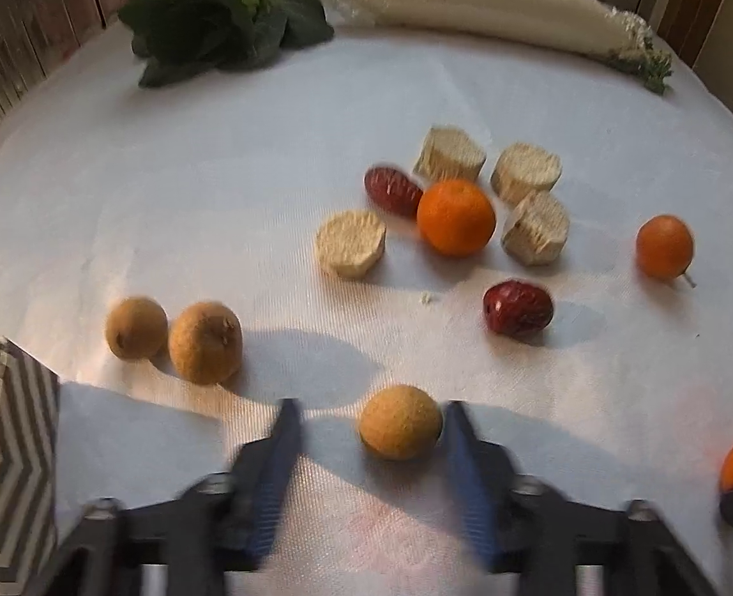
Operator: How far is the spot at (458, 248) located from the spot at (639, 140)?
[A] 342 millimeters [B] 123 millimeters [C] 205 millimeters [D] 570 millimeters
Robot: [C]
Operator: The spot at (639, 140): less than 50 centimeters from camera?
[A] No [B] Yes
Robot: [B]
